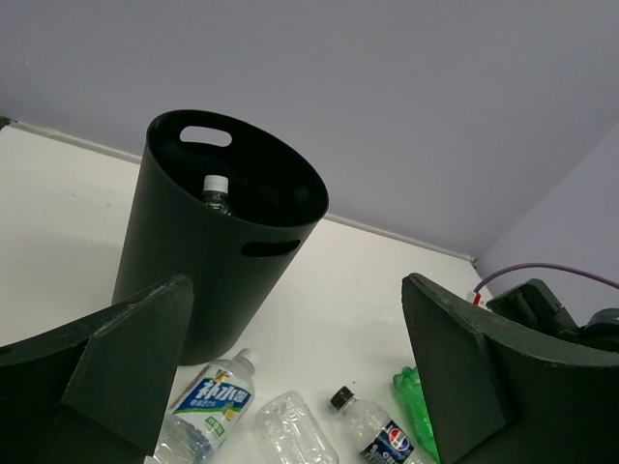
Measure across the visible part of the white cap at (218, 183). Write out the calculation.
Real size ≈ 2.8 cm
Edge pixels: (204, 182), (227, 184)
Apparent size = √((227 - 204)² + (184 - 182)²) = 23 px
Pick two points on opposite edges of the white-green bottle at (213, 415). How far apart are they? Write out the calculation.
Real size ≈ 5.9 cm
Edge pixels: (182, 394), (231, 428)
Apparent size = √((231 - 182)² + (428 - 394)²) = 60 px
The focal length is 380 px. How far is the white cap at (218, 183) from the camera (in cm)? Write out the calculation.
Depth = focal length × real size / apparent size = 380 × 2.8 / 23 = 46.3 cm
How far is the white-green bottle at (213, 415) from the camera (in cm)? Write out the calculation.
Depth = focal length × real size / apparent size = 380 × 5.9 / 60 = 37.4 cm
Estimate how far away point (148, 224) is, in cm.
35.0
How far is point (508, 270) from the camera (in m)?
1.006
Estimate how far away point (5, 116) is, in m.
0.646
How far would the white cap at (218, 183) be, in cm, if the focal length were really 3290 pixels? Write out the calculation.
Depth = focal length × real size / apparent size = 3290 × 2.8 / 23 = 400.5 cm
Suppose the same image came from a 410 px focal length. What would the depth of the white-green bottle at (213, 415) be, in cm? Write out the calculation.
Depth = focal length × real size / apparent size = 410 × 5.9 / 60 = 40.3 cm
